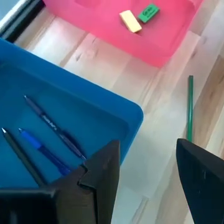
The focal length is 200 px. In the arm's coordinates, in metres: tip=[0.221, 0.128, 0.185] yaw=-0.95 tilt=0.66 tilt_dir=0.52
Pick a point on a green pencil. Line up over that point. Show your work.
Green pencil: pixel (189, 105)
Spot straight below the gripper: (130, 166)
Error right in the picture ≈ 0.097 m
Error up in the picture ≈ 0.098 m
Picture right, in the arm's axes = (cos(yaw), sin(yaw)) = (cos(-0.95), sin(-0.95)) = (0.582, -0.813)
Picture up, in the arm's axes = (-sin(yaw), cos(yaw)) = (0.813, 0.582)
Move = error right × picture right + error up × picture up = 0.097 × (0.582, -0.813) + 0.098 × (0.813, 0.582) = (0.136, -0.022) m
New position = tip + move = (0.221, 0.128) + (0.136, -0.022) = (0.357, 0.106) m
Distance to move = √(0.136² + (-0.022)²) = 0.138 m
Lined up to begin with (within 0.02 m)? 0.138 ≥ 0.02, so no
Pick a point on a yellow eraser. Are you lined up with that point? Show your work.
Yellow eraser: pixel (130, 20)
Spot straight below the gripper: (130, 166)
Error right in the picture ≈ -0.001 m
Error up in the picture ≈ 0.255 m
Picture right, in the arm's axes = (cos(yaw), sin(yaw)) = (cos(-0.95), sin(-0.95)) = (0.582, -0.813)
Picture up, in the arm's axes = (-sin(yaw), cos(yaw)) = (0.813, 0.582)
Move = error right × picture right + error up × picture up = -0.001 × (0.582, -0.813) + 0.255 × (0.813, 0.582) = (0.207, 0.149) m
New position = tip + move = (0.221, 0.128) + (0.207, 0.149) = (0.428, 0.277) m
Distance to move = √(0.207² + 0.149²) = 0.255 m
Lined up (within 0.02 m)? 0.255 ≥ 0.02, so no
